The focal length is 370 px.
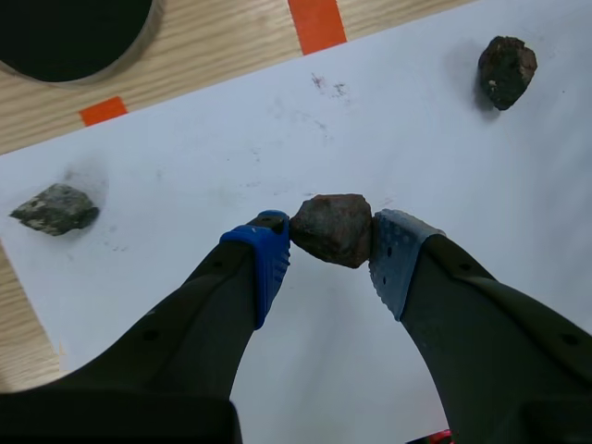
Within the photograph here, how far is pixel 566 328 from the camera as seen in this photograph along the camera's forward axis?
73 mm

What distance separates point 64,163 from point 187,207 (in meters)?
0.058

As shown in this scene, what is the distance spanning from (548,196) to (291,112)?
0.433 feet

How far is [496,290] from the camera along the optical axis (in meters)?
0.084

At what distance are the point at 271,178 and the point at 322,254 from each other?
5.1 cm

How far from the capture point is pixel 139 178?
0.165 metres

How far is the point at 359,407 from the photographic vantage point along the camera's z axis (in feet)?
0.638

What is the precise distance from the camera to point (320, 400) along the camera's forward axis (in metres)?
0.192

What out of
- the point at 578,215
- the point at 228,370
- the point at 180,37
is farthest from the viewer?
the point at 578,215

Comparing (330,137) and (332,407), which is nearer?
(330,137)

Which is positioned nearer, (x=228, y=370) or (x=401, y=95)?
(x=228, y=370)

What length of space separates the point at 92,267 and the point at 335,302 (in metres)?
0.119

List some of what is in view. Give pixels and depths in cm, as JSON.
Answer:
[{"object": "white paper", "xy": [277, 148], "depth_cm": 16.6}, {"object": "grey mineral", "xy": [55, 207], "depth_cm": 14.7}, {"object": "dark brown mineral", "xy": [333, 227], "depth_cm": 12.9}]

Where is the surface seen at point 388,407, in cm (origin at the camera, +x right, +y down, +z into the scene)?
(4.9, 9.7, 19.6)

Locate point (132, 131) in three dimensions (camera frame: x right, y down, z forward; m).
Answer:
(-0.074, -0.043, 0.161)

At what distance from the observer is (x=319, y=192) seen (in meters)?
0.171

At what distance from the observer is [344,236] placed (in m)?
0.129

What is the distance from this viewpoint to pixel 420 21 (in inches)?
6.25
